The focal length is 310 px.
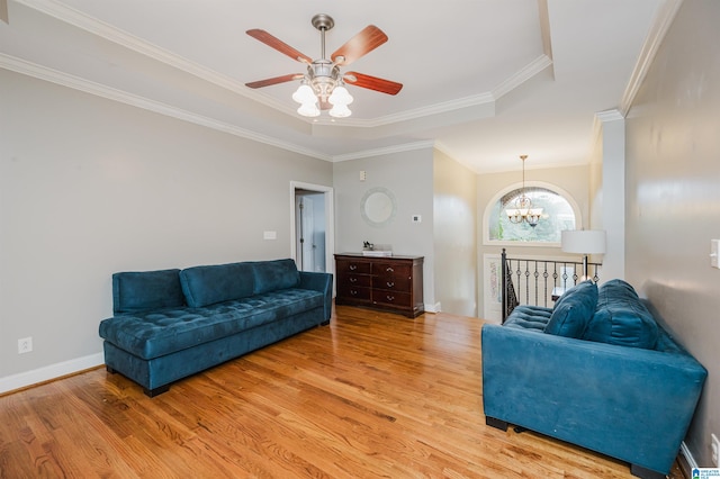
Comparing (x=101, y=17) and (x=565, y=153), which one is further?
(x=565, y=153)

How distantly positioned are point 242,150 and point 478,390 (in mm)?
3840

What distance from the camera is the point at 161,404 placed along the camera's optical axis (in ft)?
7.32

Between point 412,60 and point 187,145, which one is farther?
point 187,145

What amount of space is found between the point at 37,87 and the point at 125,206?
110 centimetres

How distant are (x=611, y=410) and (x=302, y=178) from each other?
14.7ft

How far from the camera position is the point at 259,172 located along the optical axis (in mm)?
4324

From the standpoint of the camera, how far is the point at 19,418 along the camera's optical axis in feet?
6.72

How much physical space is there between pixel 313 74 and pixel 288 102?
1.78 metres

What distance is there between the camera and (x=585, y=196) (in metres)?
5.98

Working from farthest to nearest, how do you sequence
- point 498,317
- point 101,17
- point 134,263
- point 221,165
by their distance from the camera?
point 498,317, point 221,165, point 134,263, point 101,17

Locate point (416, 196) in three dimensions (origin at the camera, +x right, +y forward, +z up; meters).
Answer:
(0.87, 4.72, 0.67)

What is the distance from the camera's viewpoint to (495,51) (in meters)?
2.70

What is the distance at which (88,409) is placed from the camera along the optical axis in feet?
7.07

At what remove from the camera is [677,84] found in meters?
1.74

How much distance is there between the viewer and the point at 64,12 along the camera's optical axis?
2180 mm

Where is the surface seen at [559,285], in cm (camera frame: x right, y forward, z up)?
(426, 654, -97)

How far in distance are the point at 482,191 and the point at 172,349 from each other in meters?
6.60

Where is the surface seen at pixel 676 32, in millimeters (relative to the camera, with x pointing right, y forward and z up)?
(1817, 1761, 1191)

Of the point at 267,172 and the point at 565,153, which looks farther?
the point at 565,153

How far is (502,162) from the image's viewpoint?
6.02 meters

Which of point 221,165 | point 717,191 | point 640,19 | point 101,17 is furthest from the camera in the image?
point 221,165

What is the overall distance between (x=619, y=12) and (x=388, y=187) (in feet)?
11.0
